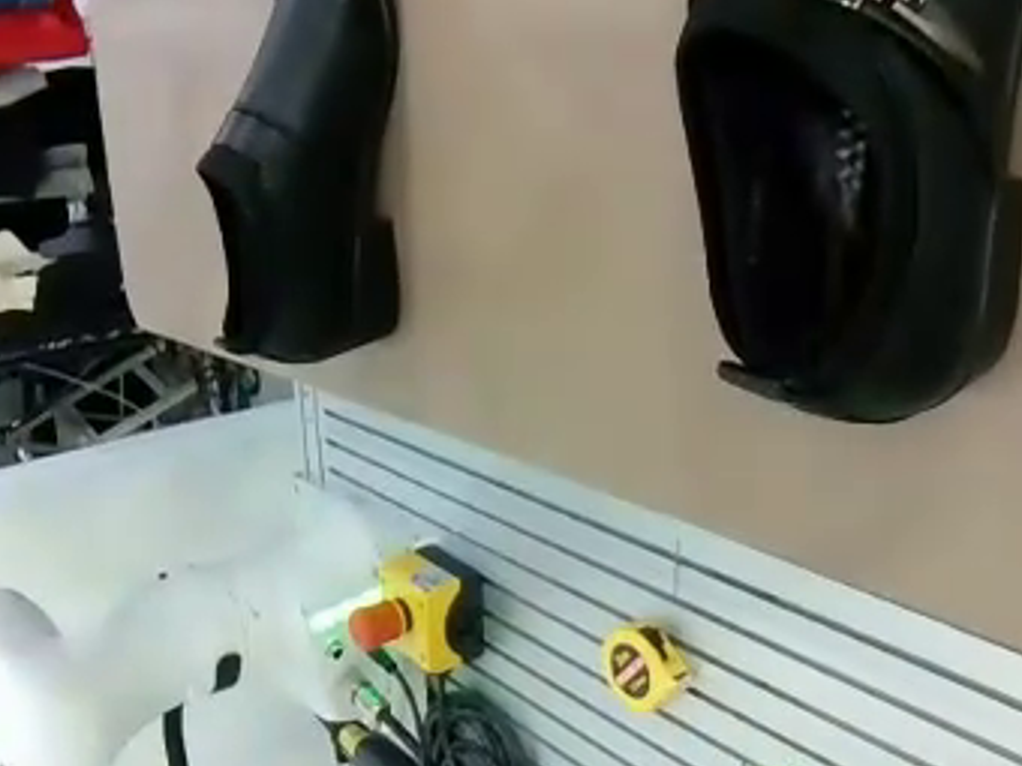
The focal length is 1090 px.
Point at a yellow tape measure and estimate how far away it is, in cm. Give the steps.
Position in the image: (644, 668)
Opposite edges: (618, 628), (666, 701)
Size in the image = sqrt((666 - 618)^2 + (701 - 628)^2) = 87 px
Physical size: about 5.9 cm
Distance = focal length * physical size / size in the image = 1090 * 5.9 / 87 = 73.9 cm
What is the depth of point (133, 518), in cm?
203.2
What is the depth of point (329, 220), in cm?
57.5
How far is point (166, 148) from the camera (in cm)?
86.7
